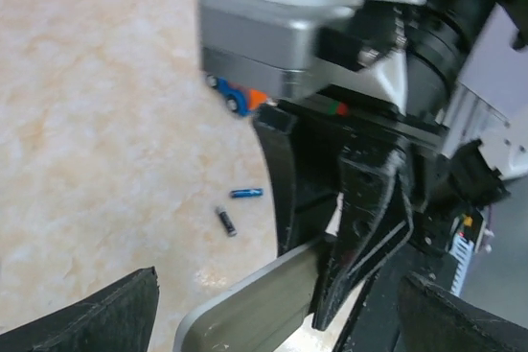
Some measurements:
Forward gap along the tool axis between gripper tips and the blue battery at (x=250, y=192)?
around 31.7 centimeters

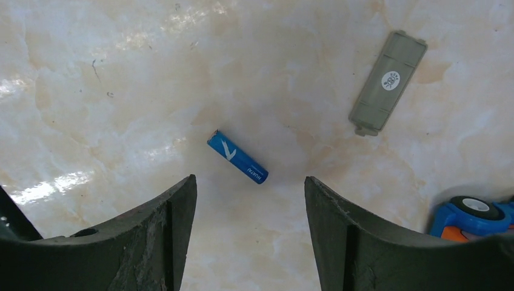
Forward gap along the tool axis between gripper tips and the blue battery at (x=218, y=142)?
around 2.5 centimeters

